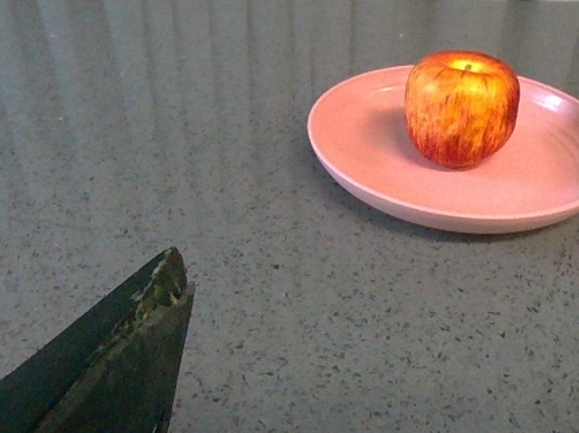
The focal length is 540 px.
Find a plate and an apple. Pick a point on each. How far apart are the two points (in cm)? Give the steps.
Plate: at (556, 176), depth ≈ 33.0 cm
Apple: at (462, 109), depth ≈ 30.1 cm
Gap across the image ≈ 7.5 cm
Depth gap = 33.0 − 30.1 = 2.9 cm
Total distance = √(gap across the image² + depth gap²) = √(7.5² + 2.9²) = 8.0 cm
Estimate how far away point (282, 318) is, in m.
0.237
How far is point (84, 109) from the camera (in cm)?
41.6
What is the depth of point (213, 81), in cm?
46.8
